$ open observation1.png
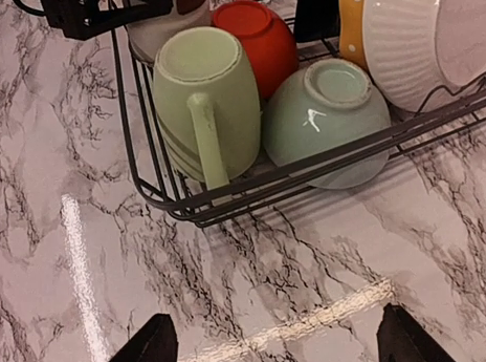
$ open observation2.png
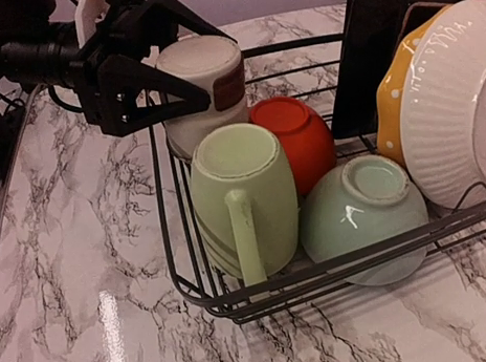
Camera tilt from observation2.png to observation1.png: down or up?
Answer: down
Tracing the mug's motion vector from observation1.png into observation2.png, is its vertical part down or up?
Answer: down
